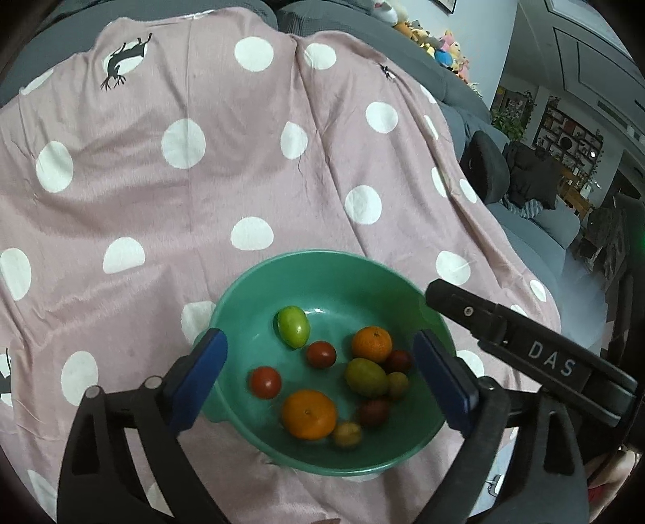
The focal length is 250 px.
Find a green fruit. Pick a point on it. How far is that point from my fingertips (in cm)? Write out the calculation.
Where the fingertips would meet: pixel (322, 328), depth ≈ 13.1 cm
Green fruit: pixel (294, 326), depth ≈ 23.9 cm
Ahead = object depth - fingertip depth = 23.9 - 13.1 = 10.8 cm
Right of the fingertips ≈ -2.8 cm
Down from the fingertips ≈ 2.8 cm
Distance = √(ahead² + right² + down²) = √(10.8² + (-2.8)² + 2.8²) = 11.5 cm
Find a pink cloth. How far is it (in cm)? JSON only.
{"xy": [201, 209], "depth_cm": 33.7}
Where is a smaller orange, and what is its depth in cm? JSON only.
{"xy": [371, 344], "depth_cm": 23.4}
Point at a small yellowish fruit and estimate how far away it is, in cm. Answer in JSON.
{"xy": [346, 435], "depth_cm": 17.4}
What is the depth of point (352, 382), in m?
0.211
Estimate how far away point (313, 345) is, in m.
0.234
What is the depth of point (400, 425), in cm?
18.0
